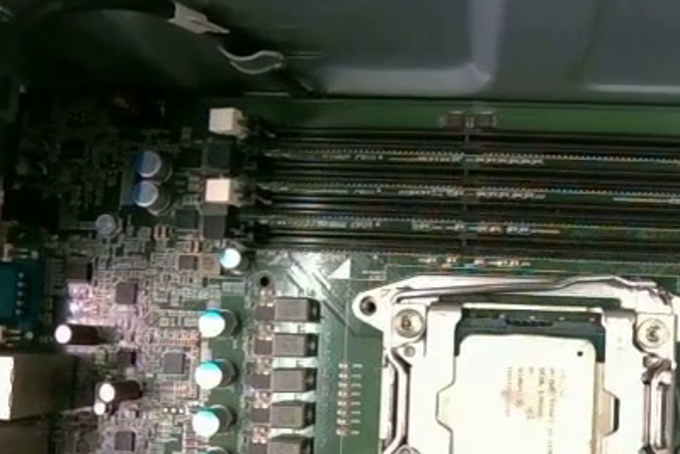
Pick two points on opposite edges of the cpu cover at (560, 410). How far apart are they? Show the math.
True size ≈ 8.4 cm
Endpoints: (379, 404), (675, 414)
Apparent size = √((675 − 379)² + (414 − 404)²) = 296 px
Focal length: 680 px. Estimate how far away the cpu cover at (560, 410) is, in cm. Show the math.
Depth = focal length × true size ÷ apparent size = 680 × 8.4 ÷ 296 = 19.3 cm
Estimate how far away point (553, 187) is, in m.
0.20
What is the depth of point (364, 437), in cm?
19.9
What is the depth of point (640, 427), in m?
0.19
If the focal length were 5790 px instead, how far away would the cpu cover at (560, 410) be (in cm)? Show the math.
Depth = focal length × true size ÷ apparent size = 5790 × 8.4 ÷ 296 = 164.3 cm
